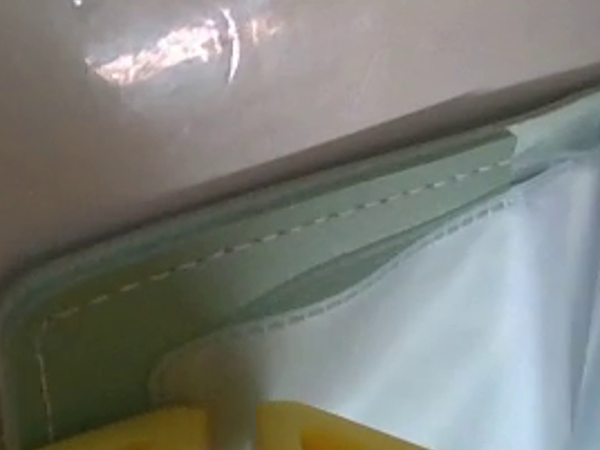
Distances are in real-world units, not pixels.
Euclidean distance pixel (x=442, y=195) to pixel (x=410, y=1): 2.4 cm
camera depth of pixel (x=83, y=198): 7.5 cm
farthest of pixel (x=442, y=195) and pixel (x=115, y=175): pixel (x=442, y=195)
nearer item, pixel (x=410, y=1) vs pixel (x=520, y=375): pixel (x=410, y=1)
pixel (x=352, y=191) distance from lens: 9.2 cm
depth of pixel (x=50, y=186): 7.3 cm
